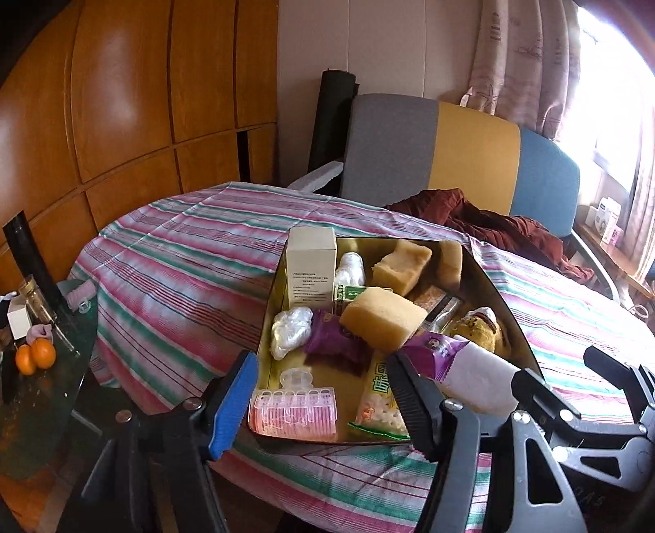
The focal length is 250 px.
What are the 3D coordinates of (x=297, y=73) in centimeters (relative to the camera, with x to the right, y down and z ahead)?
(-13.6, -118.3, 102.8)

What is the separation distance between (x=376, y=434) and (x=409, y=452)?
4.0 centimetres

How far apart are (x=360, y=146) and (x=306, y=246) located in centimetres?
92.5

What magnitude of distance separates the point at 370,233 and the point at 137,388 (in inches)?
18.03

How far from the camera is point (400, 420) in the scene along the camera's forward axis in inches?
7.02

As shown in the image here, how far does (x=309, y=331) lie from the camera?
249 millimetres

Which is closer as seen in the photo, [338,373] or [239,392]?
[239,392]

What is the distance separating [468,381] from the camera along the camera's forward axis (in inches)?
7.57

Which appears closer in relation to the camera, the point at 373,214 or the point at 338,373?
the point at 338,373

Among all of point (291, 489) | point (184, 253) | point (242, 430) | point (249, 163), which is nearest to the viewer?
point (291, 489)

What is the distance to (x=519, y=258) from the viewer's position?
447 millimetres

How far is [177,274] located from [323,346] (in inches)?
11.15

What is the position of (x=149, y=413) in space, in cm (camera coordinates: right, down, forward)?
(-18.7, 13.8, 20.1)

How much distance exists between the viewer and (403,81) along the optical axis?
89.5 centimetres

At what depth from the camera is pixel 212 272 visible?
1.230ft

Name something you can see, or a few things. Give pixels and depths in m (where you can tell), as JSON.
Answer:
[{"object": "snack pack", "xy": [378, 402], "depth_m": 0.191}, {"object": "white carton", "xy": [310, 267], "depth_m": 0.253}, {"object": "striped tablecloth", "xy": [184, 262], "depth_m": 0.399}, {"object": "gold tin box", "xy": [278, 283], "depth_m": 0.280}, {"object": "pink hair roller", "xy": [292, 413], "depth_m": 0.174}, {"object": "glass side table", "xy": [45, 393]}]

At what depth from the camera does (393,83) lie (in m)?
0.92

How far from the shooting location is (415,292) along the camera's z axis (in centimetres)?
33.6
